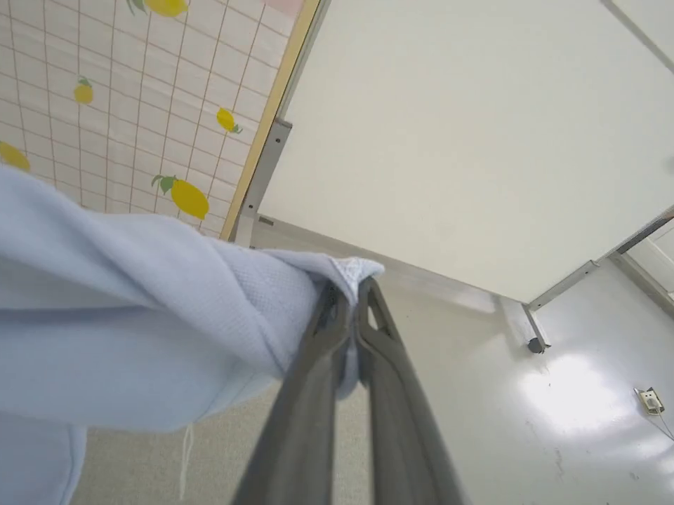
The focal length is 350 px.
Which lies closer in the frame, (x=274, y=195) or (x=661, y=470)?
(x=274, y=195)

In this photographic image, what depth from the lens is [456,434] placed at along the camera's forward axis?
0.978 m

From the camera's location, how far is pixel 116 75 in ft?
1.848

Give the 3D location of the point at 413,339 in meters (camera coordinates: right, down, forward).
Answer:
(0.257, 0.289, 1.149)

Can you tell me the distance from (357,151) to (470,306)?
84.9 cm

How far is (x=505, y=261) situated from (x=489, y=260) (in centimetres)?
5.9

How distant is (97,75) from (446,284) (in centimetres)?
128.7

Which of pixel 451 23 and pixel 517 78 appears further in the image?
pixel 517 78

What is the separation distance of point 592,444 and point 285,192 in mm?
1354

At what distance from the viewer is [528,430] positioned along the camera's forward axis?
1.095 metres

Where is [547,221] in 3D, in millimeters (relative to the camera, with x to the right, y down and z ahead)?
(670, -99, 1086)

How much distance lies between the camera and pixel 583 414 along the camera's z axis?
125.1cm

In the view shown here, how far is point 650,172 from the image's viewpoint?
3.137 feet

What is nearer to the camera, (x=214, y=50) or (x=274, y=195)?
(x=214, y=50)

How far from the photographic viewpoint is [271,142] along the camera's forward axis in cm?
83.5

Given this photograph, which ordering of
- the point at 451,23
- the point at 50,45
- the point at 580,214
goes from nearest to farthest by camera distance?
the point at 50,45, the point at 451,23, the point at 580,214

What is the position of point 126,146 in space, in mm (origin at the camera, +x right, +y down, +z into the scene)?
(-406, -205, 658)

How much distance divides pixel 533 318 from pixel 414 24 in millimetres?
1201

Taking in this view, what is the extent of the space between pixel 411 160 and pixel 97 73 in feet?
2.284

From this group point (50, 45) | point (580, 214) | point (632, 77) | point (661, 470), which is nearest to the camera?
point (50, 45)

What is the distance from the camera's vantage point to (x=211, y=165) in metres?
0.694

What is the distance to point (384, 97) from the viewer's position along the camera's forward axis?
789 mm

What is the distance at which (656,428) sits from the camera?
137.3cm
